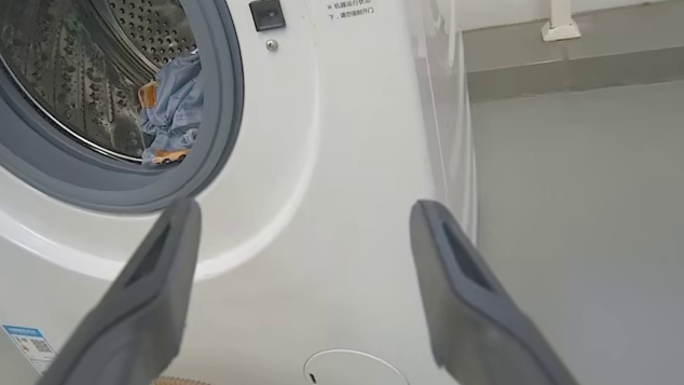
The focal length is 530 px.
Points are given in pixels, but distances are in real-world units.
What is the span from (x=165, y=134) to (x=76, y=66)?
0.214 m

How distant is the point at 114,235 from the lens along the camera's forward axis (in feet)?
1.640

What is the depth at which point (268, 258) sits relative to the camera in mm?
447

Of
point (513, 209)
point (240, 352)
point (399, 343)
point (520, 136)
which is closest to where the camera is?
point (399, 343)

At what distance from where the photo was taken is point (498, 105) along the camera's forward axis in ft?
3.488

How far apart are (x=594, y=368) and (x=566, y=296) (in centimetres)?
10.1

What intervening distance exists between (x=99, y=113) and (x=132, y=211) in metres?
0.183

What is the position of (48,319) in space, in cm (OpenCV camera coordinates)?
(-33.8, 14.9, 59.3)

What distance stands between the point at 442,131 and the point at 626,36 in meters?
0.830

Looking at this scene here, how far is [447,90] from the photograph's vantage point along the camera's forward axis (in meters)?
0.457

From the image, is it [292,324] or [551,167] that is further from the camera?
[551,167]

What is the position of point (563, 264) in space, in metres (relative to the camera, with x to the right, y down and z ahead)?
(0.275, 0.088, 0.697)

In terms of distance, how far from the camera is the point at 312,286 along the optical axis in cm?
45.4

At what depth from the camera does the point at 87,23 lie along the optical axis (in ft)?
2.122

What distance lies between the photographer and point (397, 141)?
0.351 meters

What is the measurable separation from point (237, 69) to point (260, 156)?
0.074 m

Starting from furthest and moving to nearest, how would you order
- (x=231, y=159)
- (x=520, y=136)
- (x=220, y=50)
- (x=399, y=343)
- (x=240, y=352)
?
(x=520, y=136) > (x=240, y=352) > (x=399, y=343) > (x=231, y=159) > (x=220, y=50)

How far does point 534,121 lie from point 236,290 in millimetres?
711

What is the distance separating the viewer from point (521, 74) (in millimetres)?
1002

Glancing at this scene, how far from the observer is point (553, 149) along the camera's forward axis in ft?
2.989

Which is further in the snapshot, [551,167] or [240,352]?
[551,167]

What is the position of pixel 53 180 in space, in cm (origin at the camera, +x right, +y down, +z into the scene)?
(-27.2, -0.9, 47.4)

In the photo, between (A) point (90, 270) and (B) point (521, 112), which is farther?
(B) point (521, 112)
